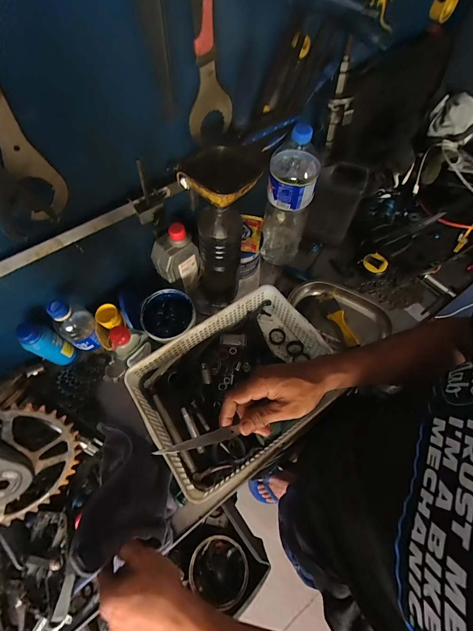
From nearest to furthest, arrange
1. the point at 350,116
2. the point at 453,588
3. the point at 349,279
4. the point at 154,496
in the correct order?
1. the point at 453,588
2. the point at 154,496
3. the point at 350,116
4. the point at 349,279

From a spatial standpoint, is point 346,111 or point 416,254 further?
point 416,254

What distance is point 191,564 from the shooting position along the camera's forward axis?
21.00 inches

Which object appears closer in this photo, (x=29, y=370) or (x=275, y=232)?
(x=29, y=370)

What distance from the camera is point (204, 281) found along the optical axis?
61.9cm

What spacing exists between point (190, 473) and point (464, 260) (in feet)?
2.414

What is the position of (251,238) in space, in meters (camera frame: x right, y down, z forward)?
(0.032, -0.163, 0.641)

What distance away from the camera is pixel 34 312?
50.6 centimetres

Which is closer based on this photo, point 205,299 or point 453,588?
point 453,588

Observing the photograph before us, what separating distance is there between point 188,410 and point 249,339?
0.184 meters

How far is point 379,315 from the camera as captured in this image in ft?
2.033

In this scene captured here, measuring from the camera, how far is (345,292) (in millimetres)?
659

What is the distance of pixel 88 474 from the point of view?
0.524 meters

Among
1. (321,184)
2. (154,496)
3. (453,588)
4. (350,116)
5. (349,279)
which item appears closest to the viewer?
(453,588)

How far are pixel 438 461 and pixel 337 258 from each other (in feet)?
1.838

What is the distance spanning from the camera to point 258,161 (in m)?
0.560

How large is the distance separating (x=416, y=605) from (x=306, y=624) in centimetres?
126.5

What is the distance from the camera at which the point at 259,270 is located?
715 millimetres

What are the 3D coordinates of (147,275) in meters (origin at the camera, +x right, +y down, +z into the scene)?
(-0.177, -0.081, 0.607)

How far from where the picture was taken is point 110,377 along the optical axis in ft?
1.985

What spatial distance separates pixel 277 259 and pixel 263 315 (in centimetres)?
14.4

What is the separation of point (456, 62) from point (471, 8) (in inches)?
3.24

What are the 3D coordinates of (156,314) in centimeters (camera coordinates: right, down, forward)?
(-16.4, -0.3, 62.3)
